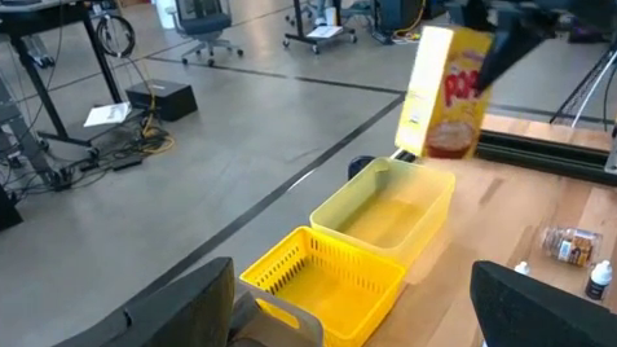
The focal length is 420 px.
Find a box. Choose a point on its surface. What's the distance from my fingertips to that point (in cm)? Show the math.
Where the fingertips would meet: at (354, 276), depth ≈ 11.0 cm
Box: at (443, 115), depth ≈ 40.0 cm
Ahead = object depth - fingertip depth = 40.0 - 11.0 = 29.0 cm
Right of the fingertips ≈ 11.2 cm
Down from the fingertips ≈ -10.2 cm
Total distance = √(ahead² + right² + down²) = √(29.0² + 11.2² + (-10.2)²) = 32.7 cm
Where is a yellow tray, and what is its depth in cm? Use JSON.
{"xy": [318, 272], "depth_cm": 53.4}
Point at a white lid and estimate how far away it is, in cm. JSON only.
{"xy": [603, 271], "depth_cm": 43.5}
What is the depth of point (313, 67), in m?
3.876
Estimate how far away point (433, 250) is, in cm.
54.7
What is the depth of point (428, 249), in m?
0.550
